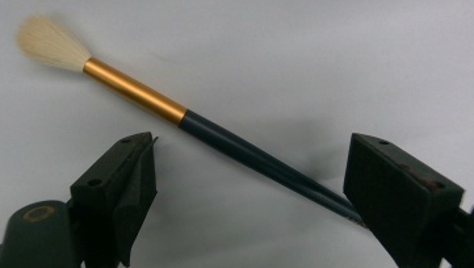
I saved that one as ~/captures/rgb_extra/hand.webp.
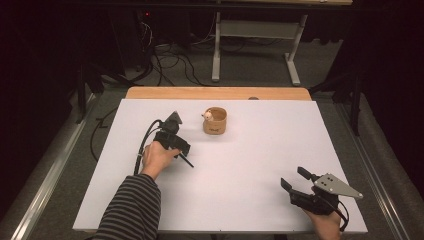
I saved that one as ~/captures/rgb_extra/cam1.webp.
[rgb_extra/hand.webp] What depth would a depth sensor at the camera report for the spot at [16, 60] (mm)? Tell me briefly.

93 millimeters, roughly.

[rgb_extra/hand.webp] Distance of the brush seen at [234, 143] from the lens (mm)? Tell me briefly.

About 103 millimeters.

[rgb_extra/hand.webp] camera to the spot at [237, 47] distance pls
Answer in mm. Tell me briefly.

The camera is 104 millimeters from the spot at [237, 47].

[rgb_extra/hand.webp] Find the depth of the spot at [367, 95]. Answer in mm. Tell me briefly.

113 millimeters, roughly.

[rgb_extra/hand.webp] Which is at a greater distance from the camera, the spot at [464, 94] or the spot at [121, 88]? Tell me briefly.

The spot at [464, 94] lies farther out.

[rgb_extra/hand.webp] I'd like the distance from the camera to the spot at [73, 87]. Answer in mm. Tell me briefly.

97 millimeters or so.

